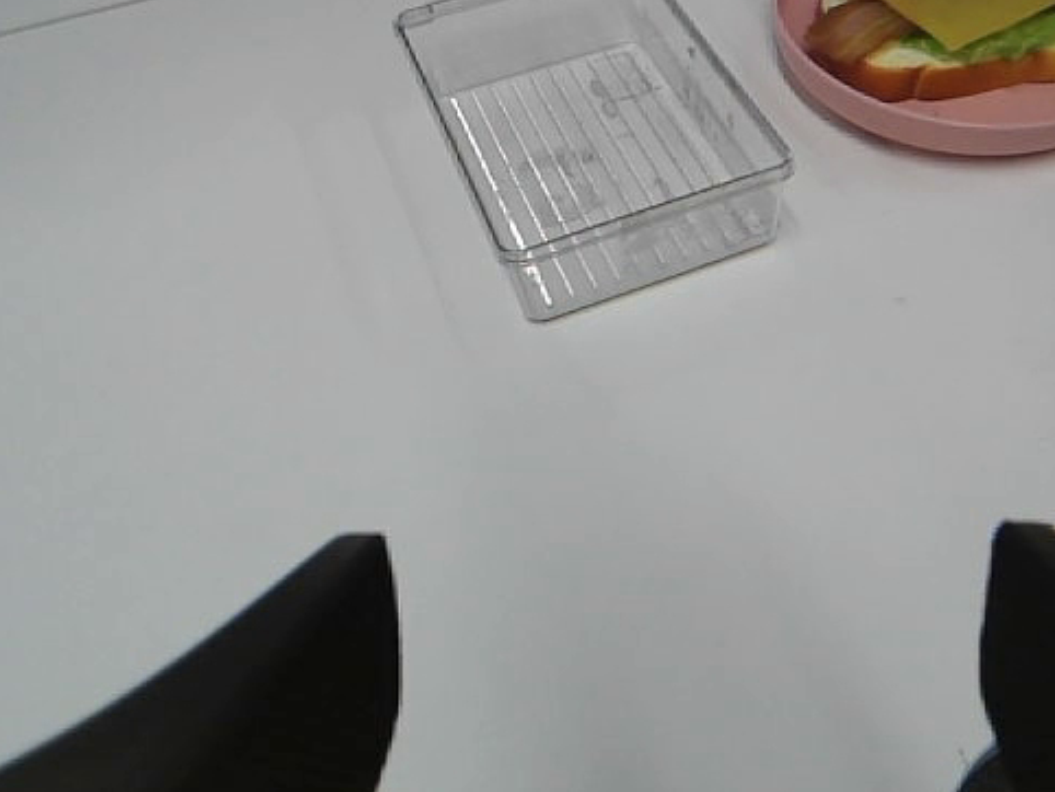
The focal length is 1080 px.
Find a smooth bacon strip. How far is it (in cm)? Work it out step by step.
Location: (856, 27)
Opposite edges: (810, 54), (890, 9)
Apparent size = √((890 - 810)² + (54 - 9)²) = 92 px
True size ≈ 4.6 cm
Depth = focal length · true size / apparent size = 1080 · 4.6 / 92 = 54.0 cm
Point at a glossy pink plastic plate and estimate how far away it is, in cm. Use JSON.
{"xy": [1036, 117], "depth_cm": 53.9}
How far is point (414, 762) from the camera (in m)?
0.352
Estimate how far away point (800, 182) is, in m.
0.523
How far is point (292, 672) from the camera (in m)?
0.091
